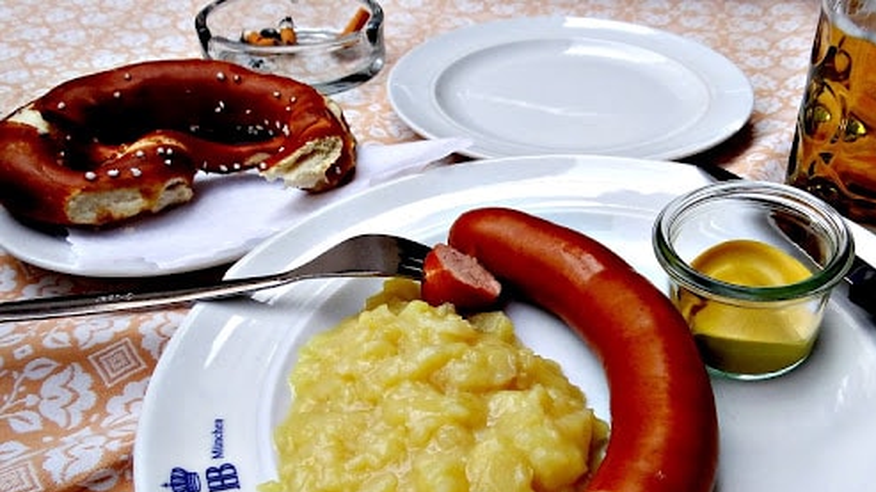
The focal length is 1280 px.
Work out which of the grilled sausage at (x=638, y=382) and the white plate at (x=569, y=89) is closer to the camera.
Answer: grilled sausage
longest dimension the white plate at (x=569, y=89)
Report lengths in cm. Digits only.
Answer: 18.0
